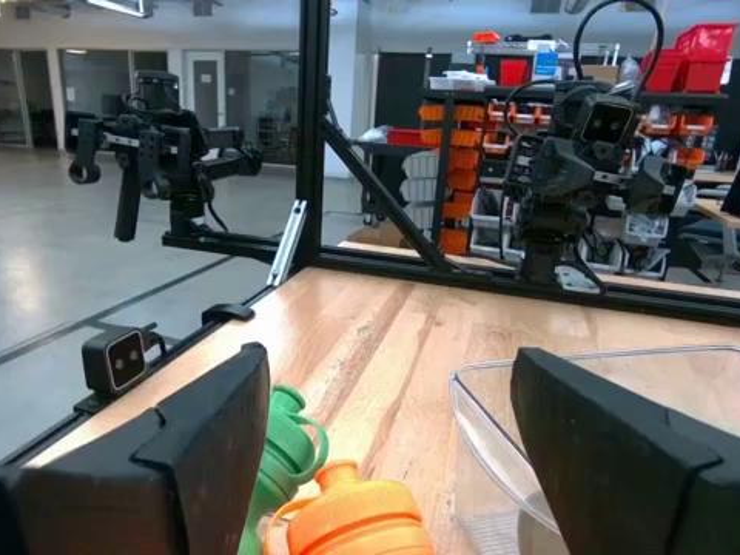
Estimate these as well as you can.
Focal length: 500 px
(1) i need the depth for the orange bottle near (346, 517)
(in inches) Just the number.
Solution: 6.0
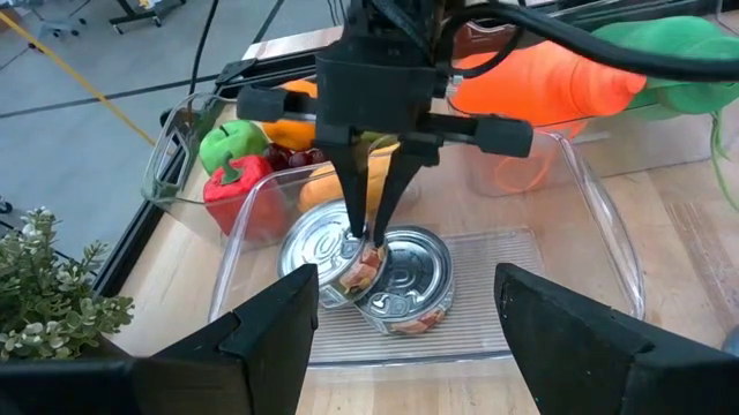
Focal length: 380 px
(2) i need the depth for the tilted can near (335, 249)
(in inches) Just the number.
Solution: 10.6
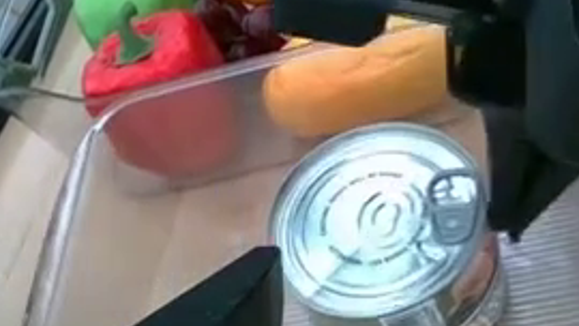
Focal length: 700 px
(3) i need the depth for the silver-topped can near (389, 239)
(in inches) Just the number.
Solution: 9.9
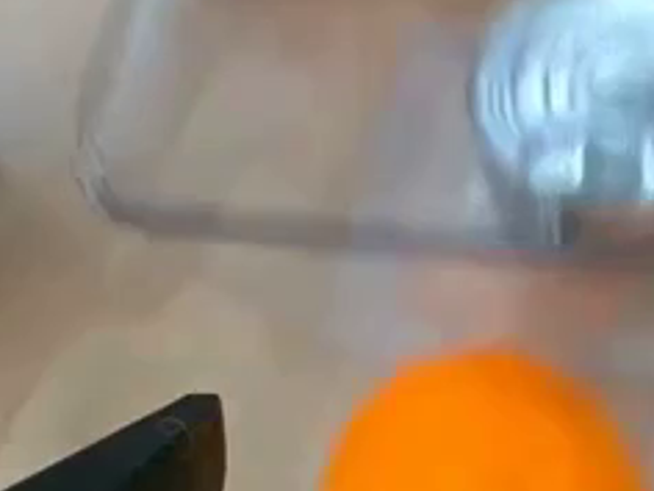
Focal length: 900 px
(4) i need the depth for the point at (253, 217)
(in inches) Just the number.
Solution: 12.1
